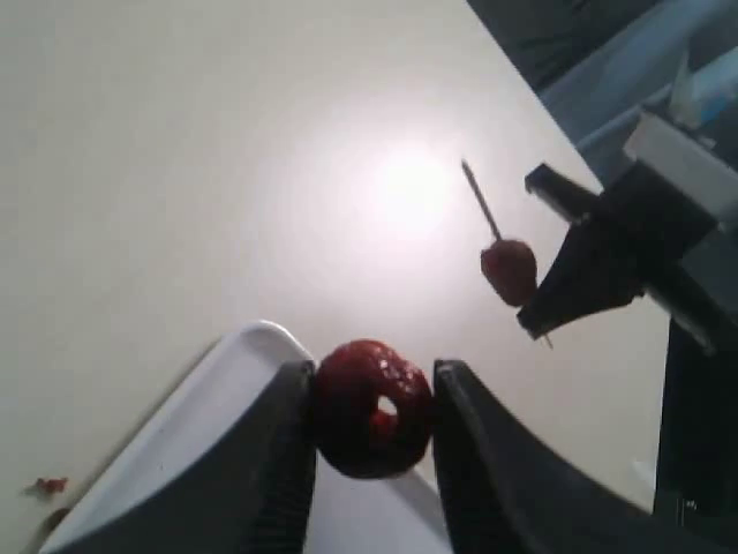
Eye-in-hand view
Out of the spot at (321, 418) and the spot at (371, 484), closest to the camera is the spot at (321, 418).
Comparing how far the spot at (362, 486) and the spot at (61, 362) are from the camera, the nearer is the spot at (61, 362).
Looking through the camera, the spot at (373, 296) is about 44.8 centimetres away.
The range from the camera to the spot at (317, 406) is 10.9 centimetres.
